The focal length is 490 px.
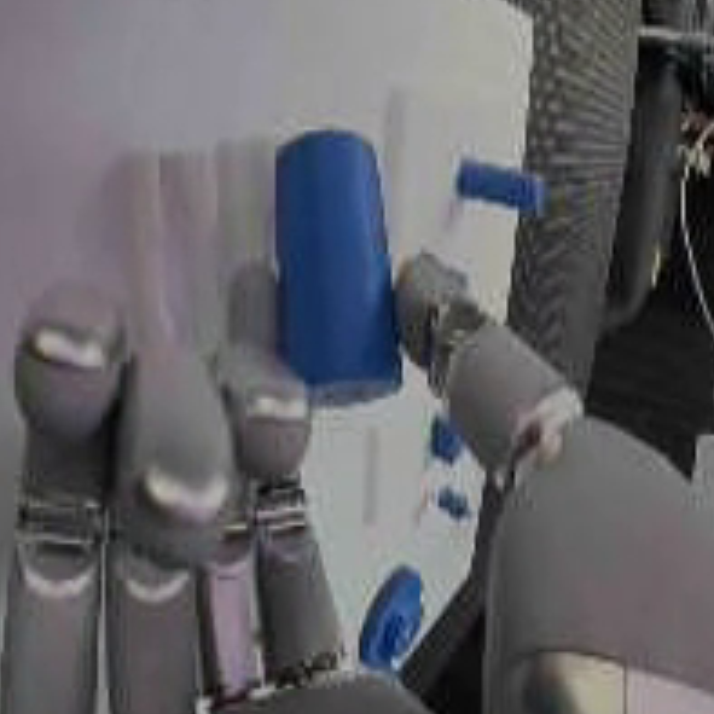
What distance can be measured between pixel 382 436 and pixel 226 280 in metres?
0.120

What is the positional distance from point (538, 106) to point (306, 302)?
27.4cm

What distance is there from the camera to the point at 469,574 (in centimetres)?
43.8

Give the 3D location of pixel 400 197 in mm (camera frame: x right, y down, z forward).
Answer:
(19, -55, 204)

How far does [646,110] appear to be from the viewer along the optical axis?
1128 millimetres

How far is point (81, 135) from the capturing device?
0.106 meters

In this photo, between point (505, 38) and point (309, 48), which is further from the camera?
point (505, 38)

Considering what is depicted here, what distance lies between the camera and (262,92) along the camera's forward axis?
14.5 cm

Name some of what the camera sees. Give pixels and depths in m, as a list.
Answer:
- blue cylinder (331, 251): 0.133 m

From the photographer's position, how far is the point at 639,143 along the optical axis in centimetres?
115.5

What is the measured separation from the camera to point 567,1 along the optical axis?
1.088 ft

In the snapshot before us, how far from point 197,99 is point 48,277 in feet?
0.189

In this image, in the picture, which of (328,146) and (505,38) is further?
(505,38)

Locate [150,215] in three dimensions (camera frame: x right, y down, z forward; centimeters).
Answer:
(-5.7, -3.2, 12.6)

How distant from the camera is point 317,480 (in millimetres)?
212

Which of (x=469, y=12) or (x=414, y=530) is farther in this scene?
(x=414, y=530)

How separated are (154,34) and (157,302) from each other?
6.0 cm

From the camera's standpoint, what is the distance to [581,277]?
521mm
